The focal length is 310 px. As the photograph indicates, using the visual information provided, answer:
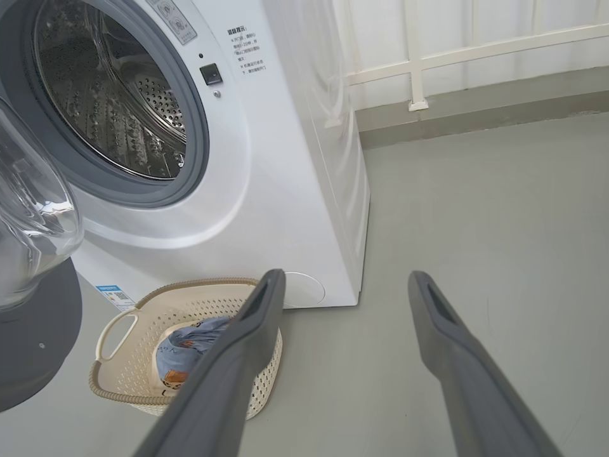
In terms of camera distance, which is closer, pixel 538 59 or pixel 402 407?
pixel 402 407

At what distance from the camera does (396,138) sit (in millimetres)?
1105

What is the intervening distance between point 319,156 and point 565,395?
1.521 feet

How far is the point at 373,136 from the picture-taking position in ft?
3.685

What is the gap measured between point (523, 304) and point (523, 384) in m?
0.141

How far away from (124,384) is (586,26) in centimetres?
151.9

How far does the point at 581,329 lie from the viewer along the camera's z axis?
431 mm

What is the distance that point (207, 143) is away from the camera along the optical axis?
45.1cm

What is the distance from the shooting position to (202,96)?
0.408 m

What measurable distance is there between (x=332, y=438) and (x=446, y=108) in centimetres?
107.5

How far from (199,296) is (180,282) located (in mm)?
46

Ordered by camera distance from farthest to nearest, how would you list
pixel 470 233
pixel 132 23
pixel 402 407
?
pixel 470 233, pixel 402 407, pixel 132 23

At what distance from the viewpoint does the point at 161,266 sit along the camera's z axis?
631mm

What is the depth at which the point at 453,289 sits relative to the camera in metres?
0.565

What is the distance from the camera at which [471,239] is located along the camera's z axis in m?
0.648

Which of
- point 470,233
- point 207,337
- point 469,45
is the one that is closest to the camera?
point 207,337

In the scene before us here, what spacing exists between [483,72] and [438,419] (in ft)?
3.995

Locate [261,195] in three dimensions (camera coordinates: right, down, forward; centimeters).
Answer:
(-6.2, -4.8, 46.8)

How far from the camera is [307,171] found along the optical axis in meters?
0.422

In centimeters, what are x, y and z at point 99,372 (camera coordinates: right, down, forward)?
(-32.5, 23.0, 52.4)

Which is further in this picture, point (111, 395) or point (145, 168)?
point (145, 168)

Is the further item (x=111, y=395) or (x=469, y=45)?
(x=469, y=45)

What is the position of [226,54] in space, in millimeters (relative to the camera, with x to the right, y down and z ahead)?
(-86, -192, 353)
